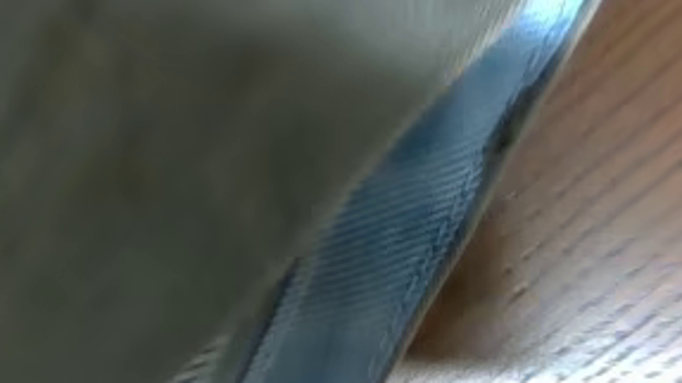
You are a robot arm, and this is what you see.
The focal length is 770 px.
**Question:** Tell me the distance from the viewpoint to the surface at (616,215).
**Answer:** 13.2 centimetres

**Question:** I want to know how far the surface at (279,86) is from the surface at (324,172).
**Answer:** 1.6 centimetres

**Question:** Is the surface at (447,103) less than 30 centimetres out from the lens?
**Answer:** Yes

